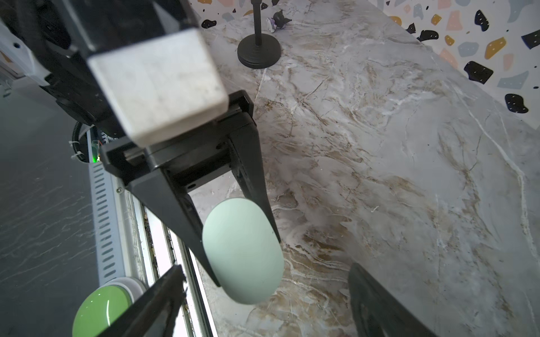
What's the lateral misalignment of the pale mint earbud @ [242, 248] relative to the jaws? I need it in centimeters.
1.2 cm left
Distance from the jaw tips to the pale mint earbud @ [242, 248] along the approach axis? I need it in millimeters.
18 mm
